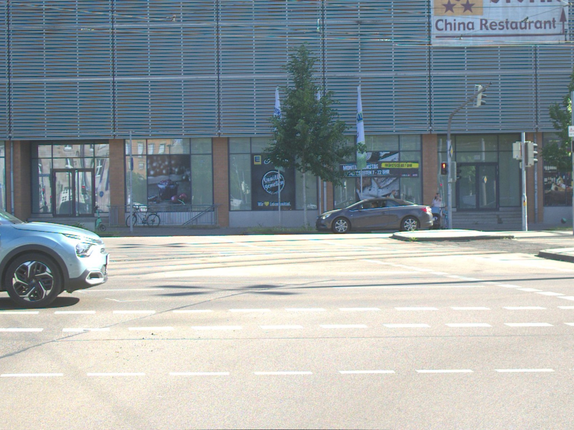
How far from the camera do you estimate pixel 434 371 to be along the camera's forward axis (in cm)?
1050

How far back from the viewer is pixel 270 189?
63151 millimetres

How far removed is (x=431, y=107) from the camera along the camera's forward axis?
62.3 m

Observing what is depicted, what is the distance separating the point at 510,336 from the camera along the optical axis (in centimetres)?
1276

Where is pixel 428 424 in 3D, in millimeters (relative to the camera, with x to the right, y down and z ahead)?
(946, 1397, 8248)

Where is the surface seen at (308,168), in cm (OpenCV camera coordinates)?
(109, -236, 6312)

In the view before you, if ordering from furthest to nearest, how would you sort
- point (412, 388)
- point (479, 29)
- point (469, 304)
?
point (479, 29) > point (469, 304) > point (412, 388)

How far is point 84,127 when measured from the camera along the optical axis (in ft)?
206

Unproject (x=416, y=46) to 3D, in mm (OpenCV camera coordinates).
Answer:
(6548, -8493, 62194)

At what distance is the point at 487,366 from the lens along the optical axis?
35.8 feet

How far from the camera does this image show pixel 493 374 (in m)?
10.5

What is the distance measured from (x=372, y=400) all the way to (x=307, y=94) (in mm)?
45484

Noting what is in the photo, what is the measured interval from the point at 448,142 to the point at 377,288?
149 feet

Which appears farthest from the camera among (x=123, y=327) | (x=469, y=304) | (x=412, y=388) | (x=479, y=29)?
(x=479, y=29)

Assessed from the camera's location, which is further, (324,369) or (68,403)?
(324,369)

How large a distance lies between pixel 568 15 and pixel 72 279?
50.6m

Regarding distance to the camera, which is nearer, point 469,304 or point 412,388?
point 412,388

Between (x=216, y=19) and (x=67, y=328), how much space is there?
50422mm

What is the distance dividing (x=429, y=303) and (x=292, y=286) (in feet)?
11.2

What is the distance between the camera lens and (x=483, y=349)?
1198cm

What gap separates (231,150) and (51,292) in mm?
47823

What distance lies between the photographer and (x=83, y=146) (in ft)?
215

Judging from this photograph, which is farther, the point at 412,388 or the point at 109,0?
the point at 109,0
